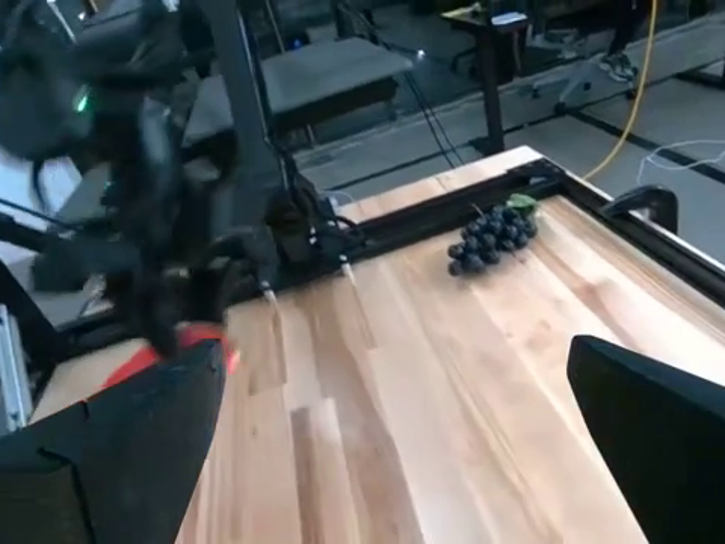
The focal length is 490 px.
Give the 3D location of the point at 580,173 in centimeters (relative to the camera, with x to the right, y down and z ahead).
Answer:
(112.5, -50.9, 251.7)

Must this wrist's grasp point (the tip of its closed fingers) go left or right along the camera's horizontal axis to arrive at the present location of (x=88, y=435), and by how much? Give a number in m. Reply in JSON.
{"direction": "left", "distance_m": 0.045}

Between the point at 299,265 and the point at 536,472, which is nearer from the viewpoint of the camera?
the point at 536,472

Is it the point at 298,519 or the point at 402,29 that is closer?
the point at 298,519

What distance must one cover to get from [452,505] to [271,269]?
0.394 m

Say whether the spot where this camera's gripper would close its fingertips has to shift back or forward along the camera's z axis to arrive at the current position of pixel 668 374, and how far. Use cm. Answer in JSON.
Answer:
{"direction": "back", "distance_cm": 2.6}

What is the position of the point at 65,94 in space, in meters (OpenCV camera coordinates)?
(-0.167, -0.100, 0.272)

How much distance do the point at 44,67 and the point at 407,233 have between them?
1.554 feet

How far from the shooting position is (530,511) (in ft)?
1.118

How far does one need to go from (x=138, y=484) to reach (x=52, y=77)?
0.284 meters

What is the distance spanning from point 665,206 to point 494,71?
7.441 feet

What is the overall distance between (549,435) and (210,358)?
0.357 m

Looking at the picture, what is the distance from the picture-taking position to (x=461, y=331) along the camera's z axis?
0.506 meters

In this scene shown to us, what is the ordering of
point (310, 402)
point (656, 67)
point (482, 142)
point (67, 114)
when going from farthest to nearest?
point (656, 67)
point (482, 142)
point (310, 402)
point (67, 114)

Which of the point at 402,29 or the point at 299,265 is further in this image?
the point at 402,29

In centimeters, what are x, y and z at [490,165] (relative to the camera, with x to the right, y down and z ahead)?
(20.6, -17.2, 79.0)

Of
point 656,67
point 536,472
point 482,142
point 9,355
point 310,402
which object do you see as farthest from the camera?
point 656,67

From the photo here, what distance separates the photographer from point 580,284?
0.517 meters

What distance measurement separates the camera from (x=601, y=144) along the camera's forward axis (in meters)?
2.709

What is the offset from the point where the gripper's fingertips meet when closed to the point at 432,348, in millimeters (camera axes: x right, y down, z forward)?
(62, 59, 389)

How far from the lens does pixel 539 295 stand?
520 millimetres

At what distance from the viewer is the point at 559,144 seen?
2851 millimetres

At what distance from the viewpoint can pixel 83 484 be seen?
0.059 metres

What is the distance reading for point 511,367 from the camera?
1.476 ft

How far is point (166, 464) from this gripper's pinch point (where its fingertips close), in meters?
0.053

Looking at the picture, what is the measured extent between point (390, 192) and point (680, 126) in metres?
2.578

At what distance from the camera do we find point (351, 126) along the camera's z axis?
3594mm
